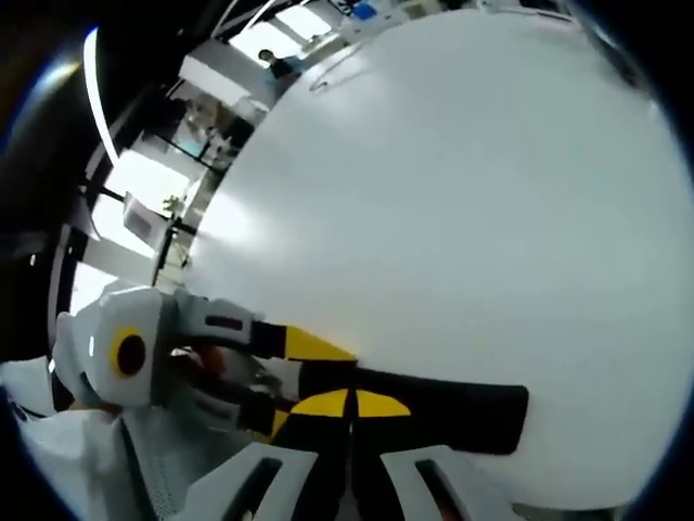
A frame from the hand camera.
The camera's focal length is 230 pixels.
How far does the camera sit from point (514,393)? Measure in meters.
about 0.084 meters
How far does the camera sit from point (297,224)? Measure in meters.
about 0.262 meters
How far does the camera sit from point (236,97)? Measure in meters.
about 2.042 meters
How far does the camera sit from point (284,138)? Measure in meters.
about 0.438 meters
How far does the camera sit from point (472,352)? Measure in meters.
about 0.112 meters
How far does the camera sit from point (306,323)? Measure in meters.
about 0.199 meters
